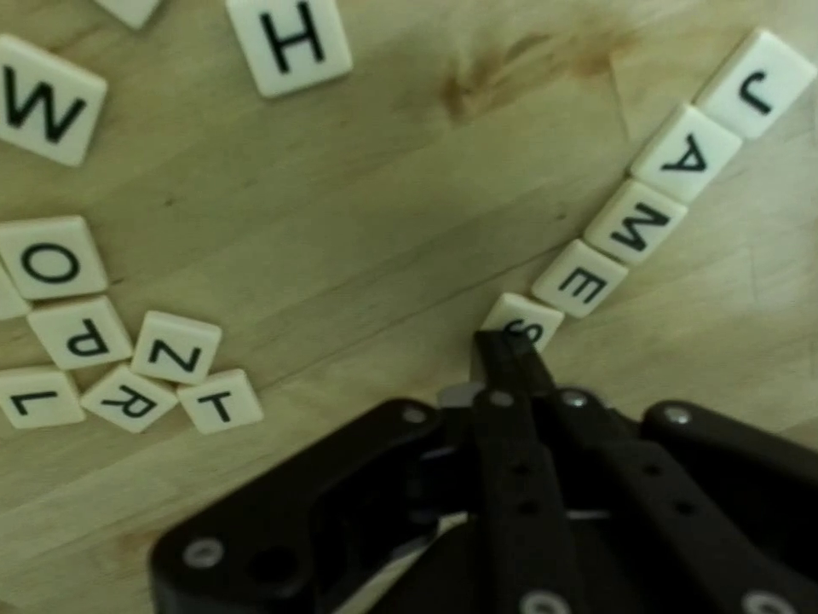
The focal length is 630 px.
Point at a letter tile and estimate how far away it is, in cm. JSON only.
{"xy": [77, 327], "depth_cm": 14.7}
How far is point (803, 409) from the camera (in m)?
0.215
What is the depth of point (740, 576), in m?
0.073
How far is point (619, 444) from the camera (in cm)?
10.3
